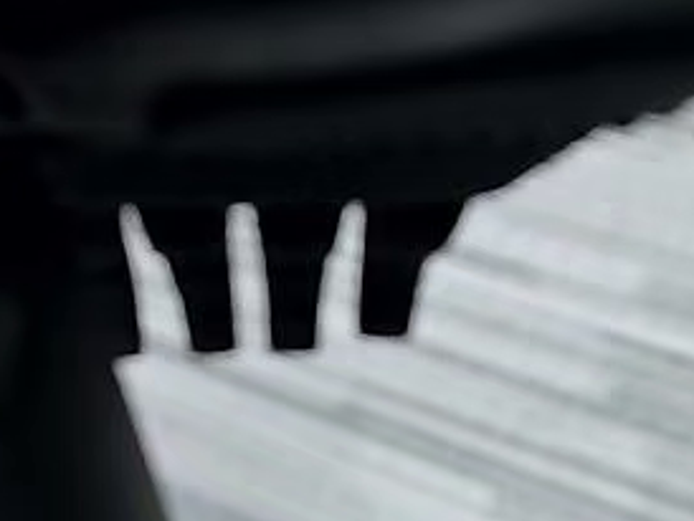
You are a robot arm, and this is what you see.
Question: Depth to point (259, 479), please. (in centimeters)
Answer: approx. 65.9 cm

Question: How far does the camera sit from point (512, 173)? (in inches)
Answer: approx. 3.1 in

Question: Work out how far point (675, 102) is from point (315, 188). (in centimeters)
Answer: approx. 3.1 cm

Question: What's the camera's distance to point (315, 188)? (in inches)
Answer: approx. 2.9 in

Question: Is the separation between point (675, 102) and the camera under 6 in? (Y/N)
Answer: Y

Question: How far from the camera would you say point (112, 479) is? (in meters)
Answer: approx. 0.068 m

